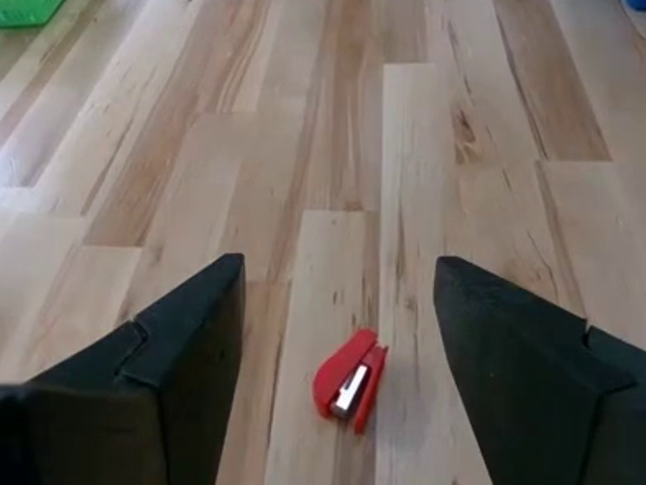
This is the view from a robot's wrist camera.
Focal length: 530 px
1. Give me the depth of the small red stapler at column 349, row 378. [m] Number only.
0.224
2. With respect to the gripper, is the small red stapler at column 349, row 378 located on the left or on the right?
right
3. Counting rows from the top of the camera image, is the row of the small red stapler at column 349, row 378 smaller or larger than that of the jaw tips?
larger
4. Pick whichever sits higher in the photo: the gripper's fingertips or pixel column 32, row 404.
the gripper's fingertips
